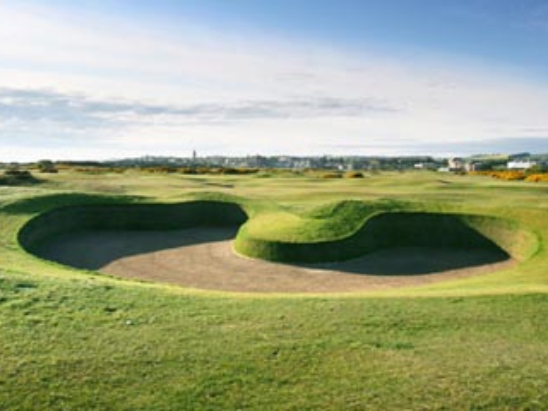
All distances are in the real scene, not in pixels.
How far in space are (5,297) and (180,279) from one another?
948 centimetres

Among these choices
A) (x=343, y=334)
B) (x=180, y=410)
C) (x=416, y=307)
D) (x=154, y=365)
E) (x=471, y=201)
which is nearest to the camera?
(x=180, y=410)

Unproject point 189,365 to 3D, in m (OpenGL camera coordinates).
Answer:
(-1.39, -2.60, -8.46)

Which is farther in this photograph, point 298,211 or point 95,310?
point 298,211

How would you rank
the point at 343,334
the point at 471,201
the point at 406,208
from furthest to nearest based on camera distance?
1. the point at 471,201
2. the point at 406,208
3. the point at 343,334

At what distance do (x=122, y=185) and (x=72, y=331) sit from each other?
4269 cm

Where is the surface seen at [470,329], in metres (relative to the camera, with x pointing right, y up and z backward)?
(3.93, -2.52, -10.97)

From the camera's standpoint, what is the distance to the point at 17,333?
983 centimetres

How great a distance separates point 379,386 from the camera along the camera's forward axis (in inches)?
312

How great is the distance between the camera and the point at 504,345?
9.99 meters

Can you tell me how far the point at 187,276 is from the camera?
71.7ft

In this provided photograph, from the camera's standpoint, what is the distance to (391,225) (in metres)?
27.8

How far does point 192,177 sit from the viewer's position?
7613 centimetres

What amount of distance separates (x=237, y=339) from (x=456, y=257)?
18.4 m

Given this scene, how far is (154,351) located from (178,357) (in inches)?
20.5

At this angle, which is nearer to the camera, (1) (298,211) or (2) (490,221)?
(2) (490,221)

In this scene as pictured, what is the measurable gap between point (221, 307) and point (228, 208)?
2276 centimetres

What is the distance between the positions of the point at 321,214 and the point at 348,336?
18.5 meters

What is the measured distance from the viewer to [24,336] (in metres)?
9.65

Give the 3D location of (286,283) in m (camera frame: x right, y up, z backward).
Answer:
(0.46, -3.10, -20.97)

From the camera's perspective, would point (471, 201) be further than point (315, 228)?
Yes

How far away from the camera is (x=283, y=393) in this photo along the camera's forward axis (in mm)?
7654

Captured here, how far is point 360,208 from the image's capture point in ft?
94.7
